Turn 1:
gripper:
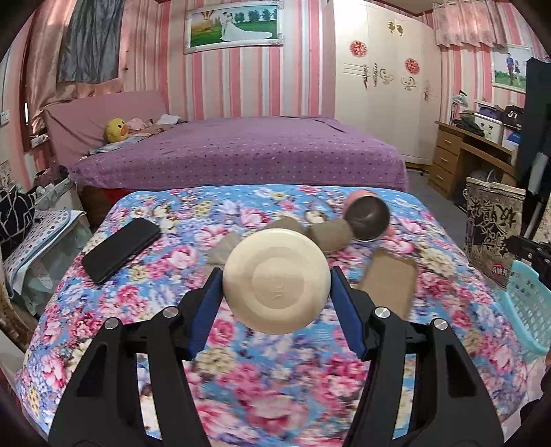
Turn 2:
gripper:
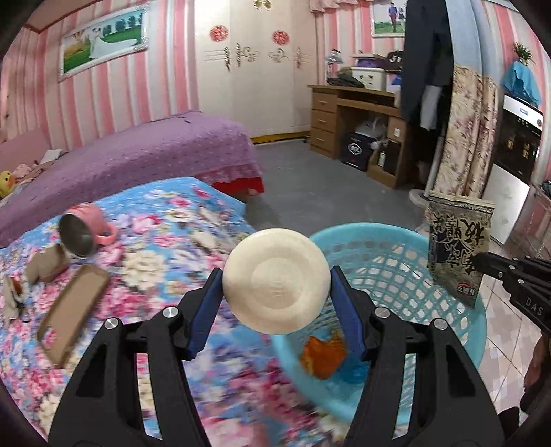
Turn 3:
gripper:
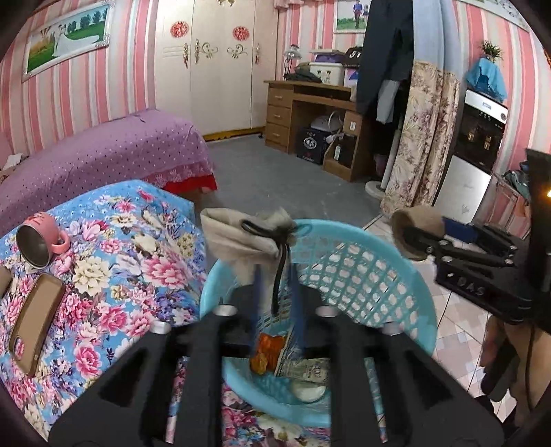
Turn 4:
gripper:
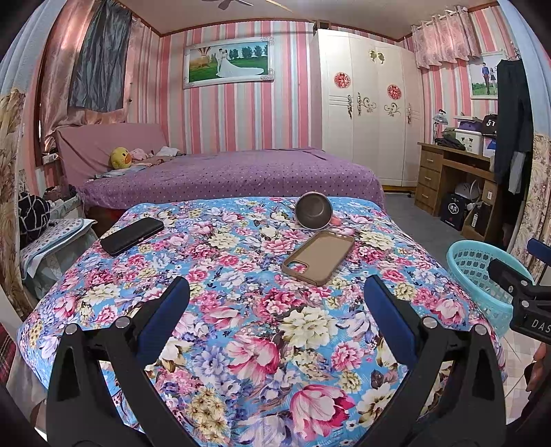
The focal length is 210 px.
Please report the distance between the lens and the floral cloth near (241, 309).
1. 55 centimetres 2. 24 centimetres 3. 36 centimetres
2.
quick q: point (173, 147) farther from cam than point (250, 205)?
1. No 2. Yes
2.
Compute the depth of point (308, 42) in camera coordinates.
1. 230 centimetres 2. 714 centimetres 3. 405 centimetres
1.
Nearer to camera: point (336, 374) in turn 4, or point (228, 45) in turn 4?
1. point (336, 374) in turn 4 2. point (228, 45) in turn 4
1.
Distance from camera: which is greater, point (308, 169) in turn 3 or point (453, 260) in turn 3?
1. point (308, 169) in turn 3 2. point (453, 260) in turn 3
1.
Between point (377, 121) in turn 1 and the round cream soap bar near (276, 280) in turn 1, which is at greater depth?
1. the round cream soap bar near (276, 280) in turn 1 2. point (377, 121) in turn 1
2.
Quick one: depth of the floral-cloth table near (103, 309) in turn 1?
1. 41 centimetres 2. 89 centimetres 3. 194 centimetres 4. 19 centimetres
4.
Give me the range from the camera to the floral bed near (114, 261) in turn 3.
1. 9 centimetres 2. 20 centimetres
2.
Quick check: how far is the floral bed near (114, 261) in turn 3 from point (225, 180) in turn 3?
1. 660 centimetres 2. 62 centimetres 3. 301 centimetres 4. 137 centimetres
4.
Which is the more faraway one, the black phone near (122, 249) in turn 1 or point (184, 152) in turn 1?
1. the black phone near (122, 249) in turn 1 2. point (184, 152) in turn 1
2.
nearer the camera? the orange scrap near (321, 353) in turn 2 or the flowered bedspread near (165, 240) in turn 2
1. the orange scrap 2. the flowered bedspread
2.
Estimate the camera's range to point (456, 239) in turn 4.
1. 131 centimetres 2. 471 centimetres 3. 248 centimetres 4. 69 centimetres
1.
